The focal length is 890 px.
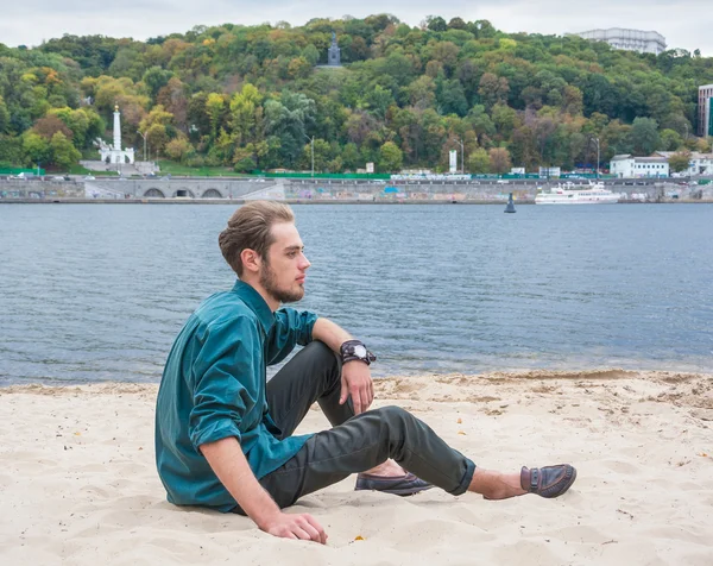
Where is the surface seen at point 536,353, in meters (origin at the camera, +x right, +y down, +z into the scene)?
(2.56, 1.01, 12.59)

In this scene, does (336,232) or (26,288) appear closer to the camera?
(26,288)

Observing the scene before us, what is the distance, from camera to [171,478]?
374 cm

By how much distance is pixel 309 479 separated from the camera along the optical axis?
12.0ft

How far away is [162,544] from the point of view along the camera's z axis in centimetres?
333

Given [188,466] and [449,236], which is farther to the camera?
[449,236]

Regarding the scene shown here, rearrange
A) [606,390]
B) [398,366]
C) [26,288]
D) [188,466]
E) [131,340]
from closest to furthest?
[188,466], [606,390], [398,366], [131,340], [26,288]

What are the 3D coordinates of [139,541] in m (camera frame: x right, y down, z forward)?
(-0.82, 0.98, 3.35)

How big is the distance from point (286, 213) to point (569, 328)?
39.5ft

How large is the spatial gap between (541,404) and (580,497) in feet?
8.95

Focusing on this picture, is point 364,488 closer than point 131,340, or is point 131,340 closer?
point 364,488

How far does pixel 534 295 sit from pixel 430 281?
13.5 feet

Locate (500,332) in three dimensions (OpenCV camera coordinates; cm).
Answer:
(237, 81, 1451)

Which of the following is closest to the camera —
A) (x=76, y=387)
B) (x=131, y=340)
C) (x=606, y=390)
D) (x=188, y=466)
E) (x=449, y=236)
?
(x=188, y=466)

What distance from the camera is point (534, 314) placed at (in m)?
17.0

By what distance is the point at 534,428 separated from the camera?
5.81 metres

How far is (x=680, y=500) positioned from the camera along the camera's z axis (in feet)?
13.3

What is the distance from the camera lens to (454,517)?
3732 millimetres

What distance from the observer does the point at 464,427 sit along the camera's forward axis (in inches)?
229

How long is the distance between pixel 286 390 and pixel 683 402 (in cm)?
415

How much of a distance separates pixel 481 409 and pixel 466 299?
1321 centimetres

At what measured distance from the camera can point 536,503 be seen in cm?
396

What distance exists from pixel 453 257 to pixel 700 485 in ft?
92.7
